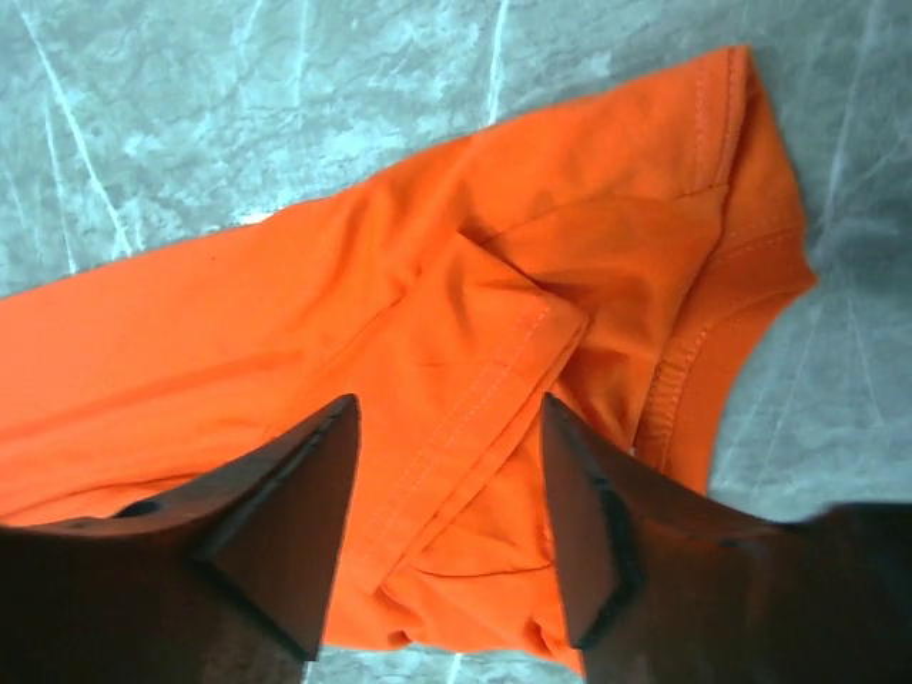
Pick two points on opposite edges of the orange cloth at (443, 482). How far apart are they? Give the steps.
Physical size ≈ 20.4 cm
Opposite edges: (343, 192), (501, 647)
Size in the image = √((501 - 343)² + (647 - 192)²) = 482 px
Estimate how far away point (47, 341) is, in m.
0.28
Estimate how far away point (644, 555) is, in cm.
6.2
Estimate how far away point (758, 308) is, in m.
0.19
